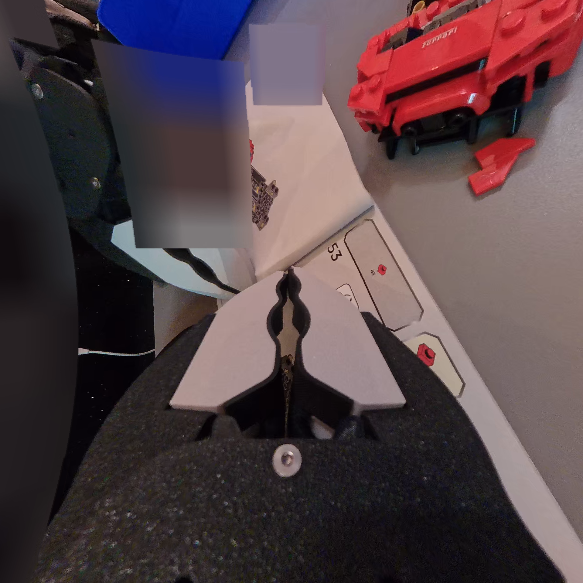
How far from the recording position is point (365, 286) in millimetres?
116

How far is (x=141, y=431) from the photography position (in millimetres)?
58

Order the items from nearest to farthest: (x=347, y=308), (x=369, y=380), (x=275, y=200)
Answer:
(x=369, y=380) < (x=347, y=308) < (x=275, y=200)

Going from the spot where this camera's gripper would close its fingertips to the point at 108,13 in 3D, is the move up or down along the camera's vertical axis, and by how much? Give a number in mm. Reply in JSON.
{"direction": "up", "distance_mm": 235}

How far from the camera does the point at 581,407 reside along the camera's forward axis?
2.69 inches

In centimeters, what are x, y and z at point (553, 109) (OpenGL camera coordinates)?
(8.8, 6.1, -8.2)

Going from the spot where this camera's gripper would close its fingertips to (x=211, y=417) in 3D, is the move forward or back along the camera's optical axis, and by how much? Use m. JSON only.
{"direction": "back", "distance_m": 0.082}

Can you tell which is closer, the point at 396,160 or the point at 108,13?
the point at 396,160

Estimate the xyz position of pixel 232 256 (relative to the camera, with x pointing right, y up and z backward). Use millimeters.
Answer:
(-34, 20, -140)

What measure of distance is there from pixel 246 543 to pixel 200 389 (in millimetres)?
36

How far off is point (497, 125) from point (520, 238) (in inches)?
1.80

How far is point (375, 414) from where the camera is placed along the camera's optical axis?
0.06 meters

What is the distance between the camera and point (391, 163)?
11.8 centimetres

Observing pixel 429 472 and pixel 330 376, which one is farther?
pixel 330 376

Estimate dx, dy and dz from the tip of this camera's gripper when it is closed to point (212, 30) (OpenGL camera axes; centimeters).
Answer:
(-7.9, 25.5, -10.4)

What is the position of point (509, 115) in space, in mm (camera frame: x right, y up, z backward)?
(80, 65, -90)

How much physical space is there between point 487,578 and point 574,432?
5.9 cm

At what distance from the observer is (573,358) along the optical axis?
2.79 inches

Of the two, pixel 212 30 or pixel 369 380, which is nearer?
pixel 369 380

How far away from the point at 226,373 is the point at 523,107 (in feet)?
0.45

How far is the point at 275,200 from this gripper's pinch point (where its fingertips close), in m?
0.06

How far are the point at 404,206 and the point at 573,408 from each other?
0.09 m

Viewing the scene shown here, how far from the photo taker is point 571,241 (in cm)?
7.5

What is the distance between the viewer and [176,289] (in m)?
0.26

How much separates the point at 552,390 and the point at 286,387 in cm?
10.5

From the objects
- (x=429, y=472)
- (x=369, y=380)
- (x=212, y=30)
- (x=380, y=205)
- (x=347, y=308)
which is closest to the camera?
(x=429, y=472)

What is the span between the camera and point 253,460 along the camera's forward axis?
0.05 metres
